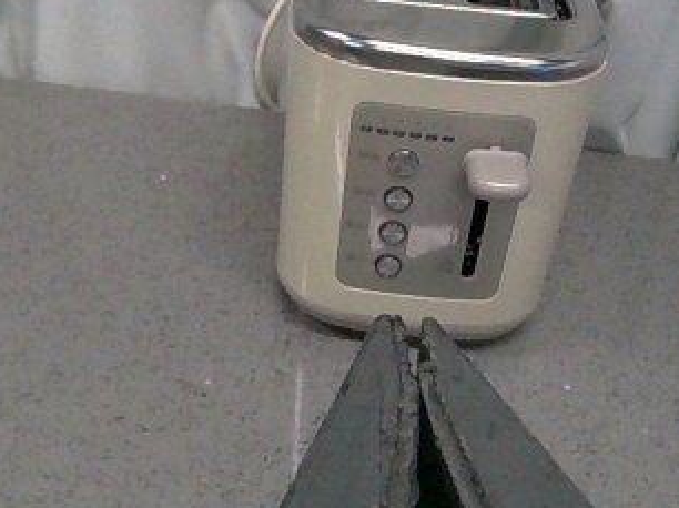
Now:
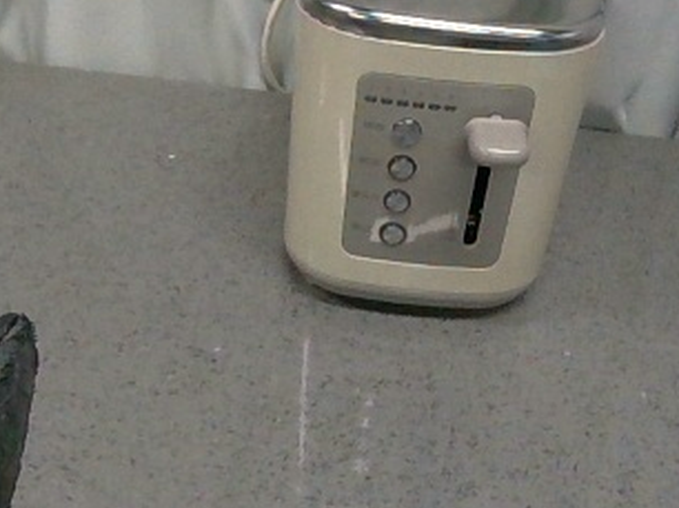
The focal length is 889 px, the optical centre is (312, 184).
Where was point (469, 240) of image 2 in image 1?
[467, 272]
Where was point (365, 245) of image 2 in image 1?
[359, 276]
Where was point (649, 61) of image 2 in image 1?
[650, 81]
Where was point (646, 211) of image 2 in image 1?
[647, 236]
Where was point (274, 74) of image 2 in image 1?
[267, 91]
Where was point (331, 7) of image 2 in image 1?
[325, 34]
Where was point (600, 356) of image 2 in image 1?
[600, 389]
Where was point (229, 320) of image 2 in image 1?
[220, 351]
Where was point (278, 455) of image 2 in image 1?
[269, 496]
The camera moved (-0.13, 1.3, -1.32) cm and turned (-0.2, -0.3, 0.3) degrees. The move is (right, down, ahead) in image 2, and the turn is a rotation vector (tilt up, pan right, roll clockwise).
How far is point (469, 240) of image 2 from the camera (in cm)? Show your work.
Same point in image 1: (467, 272)
Lens distortion: small
Corrected for the turn = (467, 272) rotated by (0.2, 0.3, -0.3) degrees = (472, 268)
Disparity in y = 268 - 240 = 28 px
Pixels from centre = 268 - 184 = 84 px
Depth = (focal length * move down - pixels from centre * move ahead) / disparity = (889 * 1.3 - 84 * (-1.32)) / 28 = (1155.7 - (-110.88)) / 28 = 1266.58 / 28 = 45.2 cm
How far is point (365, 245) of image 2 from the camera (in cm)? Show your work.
Same point in image 1: (359, 276)
Lens distortion: small
Corrected for the turn = (359, 276) rotated by (0.2, 0.3, -0.3) degrees = (364, 273)
Disparity in y = 273 - 245 = 28 px
Pixels from centre = 273 - 184 = 89 px
Depth = (focal length * move down - pixels from centre * move ahead) / disparity = (889 * 1.3 - 89 * (-1.32)) / 28 = (1155.7 - (-117.48)) / 28 = 1273.18 / 28 = 45.5 cm
